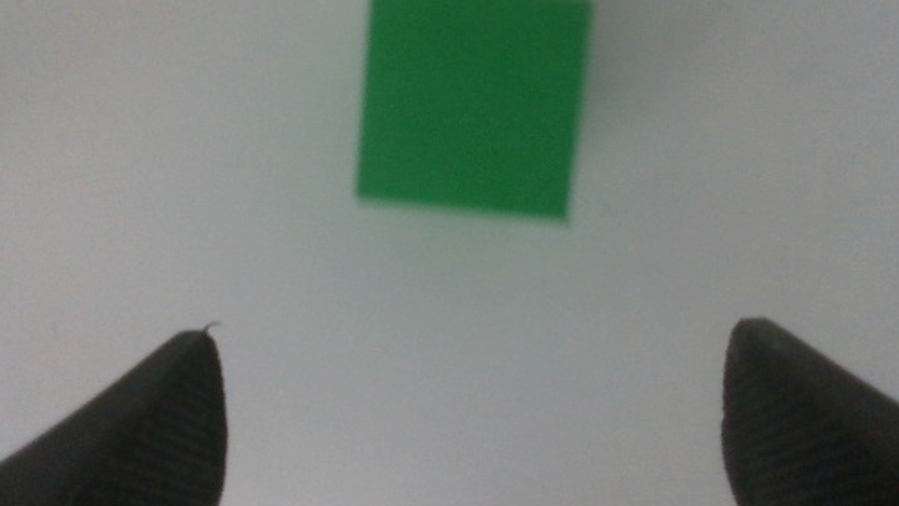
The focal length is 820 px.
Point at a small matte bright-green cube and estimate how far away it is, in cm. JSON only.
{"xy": [473, 46], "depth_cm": 17.8}
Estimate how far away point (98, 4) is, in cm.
22.3
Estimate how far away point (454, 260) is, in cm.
23.8
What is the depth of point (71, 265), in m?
0.232
